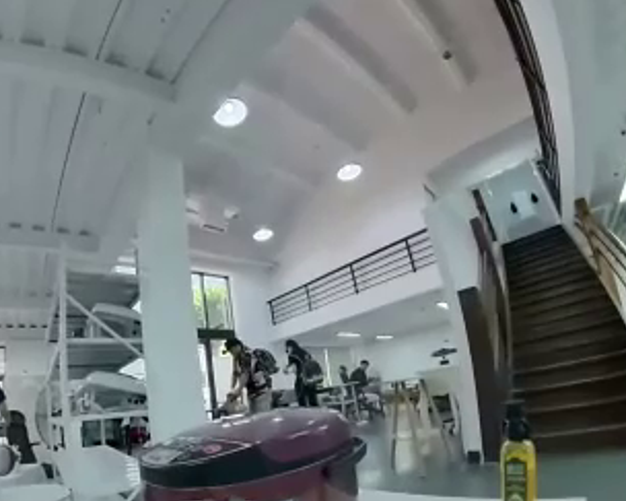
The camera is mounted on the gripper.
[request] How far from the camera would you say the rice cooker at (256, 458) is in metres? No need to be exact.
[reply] I'd say 0.3 m.
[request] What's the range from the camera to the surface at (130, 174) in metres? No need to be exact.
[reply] It's roughly 2.3 m from the lens.
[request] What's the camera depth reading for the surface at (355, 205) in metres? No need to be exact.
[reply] I'd say 8.3 m.
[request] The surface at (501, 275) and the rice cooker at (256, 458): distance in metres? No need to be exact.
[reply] It's about 5.1 m.
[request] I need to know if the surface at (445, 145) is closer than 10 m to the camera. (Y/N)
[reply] Y.
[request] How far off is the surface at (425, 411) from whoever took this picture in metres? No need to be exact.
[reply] 2.5 m or so.
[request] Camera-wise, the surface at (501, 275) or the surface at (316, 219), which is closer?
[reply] Pretty sure it's the surface at (501, 275).
